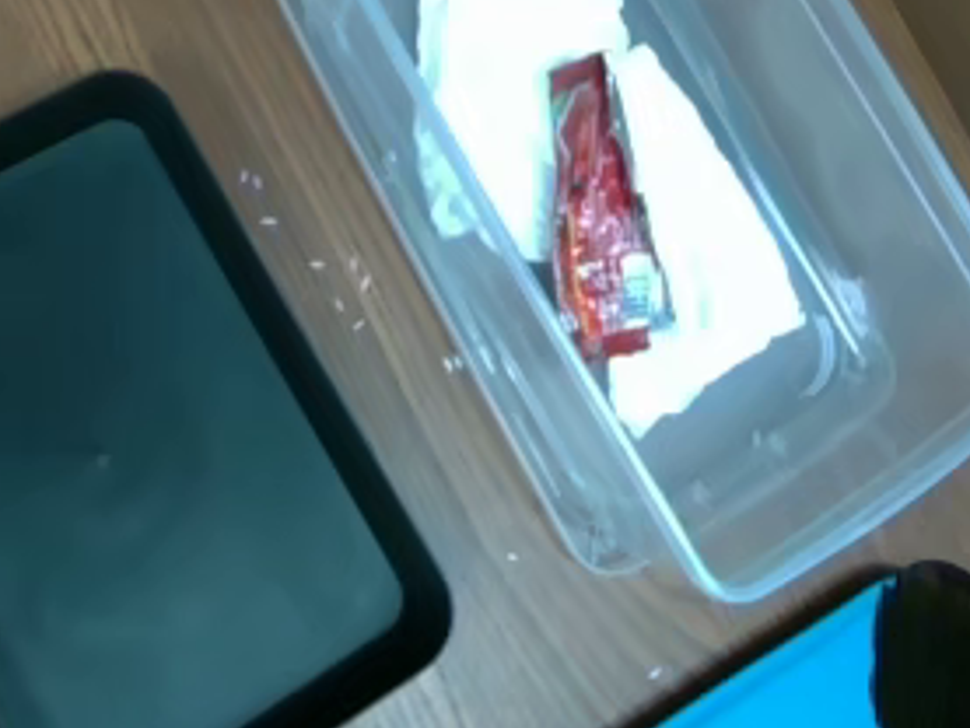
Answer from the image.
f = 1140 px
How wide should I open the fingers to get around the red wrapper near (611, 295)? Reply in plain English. Looks like 0.040 m.
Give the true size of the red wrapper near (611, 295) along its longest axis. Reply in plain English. I'd say 0.128 m.
